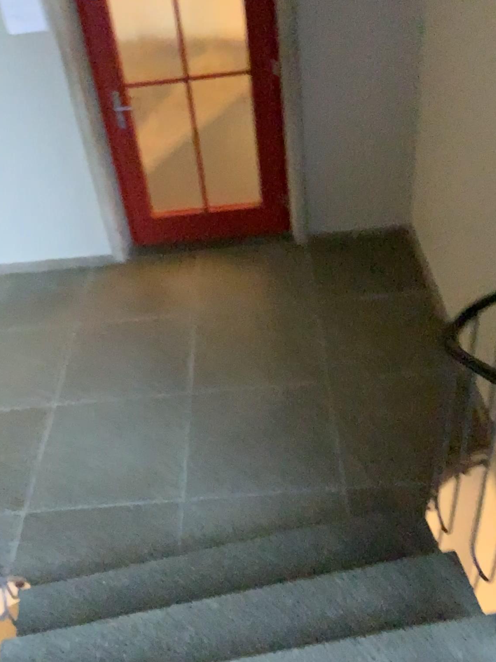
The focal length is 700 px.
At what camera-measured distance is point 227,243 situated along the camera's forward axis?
15.6 feet

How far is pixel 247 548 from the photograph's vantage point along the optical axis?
2822 millimetres

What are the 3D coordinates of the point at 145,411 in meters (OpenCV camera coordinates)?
(-0.53, 0.41, 3.63)

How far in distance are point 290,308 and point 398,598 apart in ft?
6.76

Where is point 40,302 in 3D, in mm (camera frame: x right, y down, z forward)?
(-1323, -183, 4447)

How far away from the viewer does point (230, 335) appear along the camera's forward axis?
13.2 ft

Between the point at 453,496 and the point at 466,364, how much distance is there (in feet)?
4.25

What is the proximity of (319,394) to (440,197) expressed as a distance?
48.9 inches

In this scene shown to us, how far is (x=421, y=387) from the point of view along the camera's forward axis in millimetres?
3543

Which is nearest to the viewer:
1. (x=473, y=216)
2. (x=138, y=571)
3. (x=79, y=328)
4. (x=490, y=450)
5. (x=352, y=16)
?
(x=138, y=571)

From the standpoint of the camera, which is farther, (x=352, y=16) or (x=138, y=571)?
(x=352, y=16)

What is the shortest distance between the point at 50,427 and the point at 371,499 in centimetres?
165

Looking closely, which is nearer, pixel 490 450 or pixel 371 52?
pixel 490 450

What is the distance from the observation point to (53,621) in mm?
2565

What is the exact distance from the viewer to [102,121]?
4.23 m

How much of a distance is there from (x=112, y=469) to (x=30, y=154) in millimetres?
2059

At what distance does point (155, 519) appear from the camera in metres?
3.08

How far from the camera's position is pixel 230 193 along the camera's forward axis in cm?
471

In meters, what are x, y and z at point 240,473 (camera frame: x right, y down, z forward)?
(-0.03, 0.66, 3.26)

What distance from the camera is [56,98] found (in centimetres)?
402

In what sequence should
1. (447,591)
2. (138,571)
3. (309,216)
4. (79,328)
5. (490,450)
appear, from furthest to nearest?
(309,216), (79,328), (490,450), (138,571), (447,591)

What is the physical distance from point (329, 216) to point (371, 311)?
0.80 m

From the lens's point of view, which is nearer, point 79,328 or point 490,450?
point 490,450
